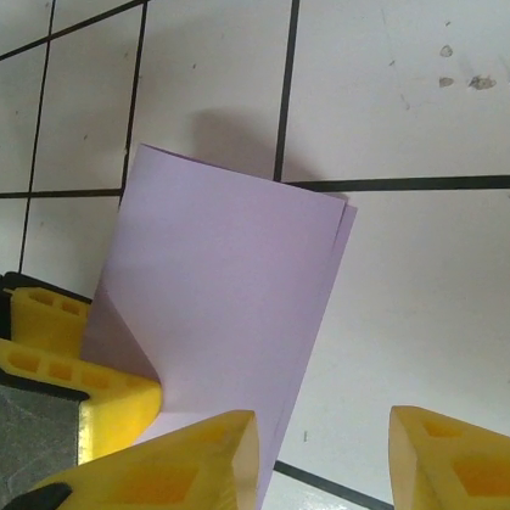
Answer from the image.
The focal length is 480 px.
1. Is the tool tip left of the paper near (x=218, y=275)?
no
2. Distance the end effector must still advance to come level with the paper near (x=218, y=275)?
3.4in
